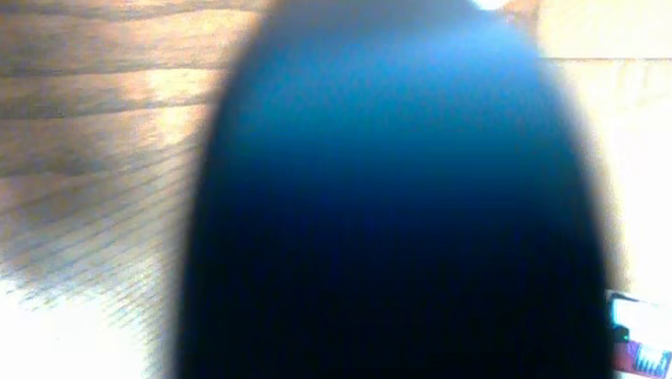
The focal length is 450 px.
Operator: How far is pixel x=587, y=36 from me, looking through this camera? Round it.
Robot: 27 inches
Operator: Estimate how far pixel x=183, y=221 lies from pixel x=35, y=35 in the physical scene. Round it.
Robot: 4 inches
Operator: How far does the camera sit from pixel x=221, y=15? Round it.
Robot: 8 inches
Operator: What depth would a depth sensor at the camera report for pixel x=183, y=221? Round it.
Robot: 8 inches
